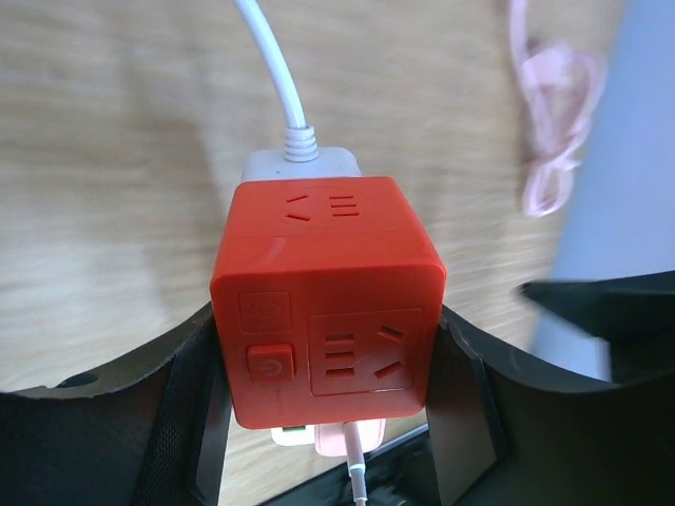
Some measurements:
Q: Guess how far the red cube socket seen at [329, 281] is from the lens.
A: 3.9 in
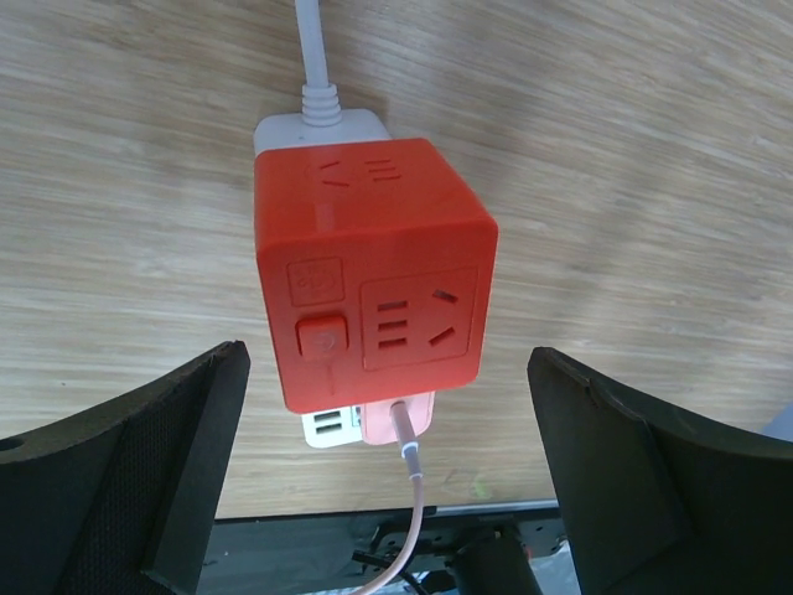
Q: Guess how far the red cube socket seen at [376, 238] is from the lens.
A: 4.4 in
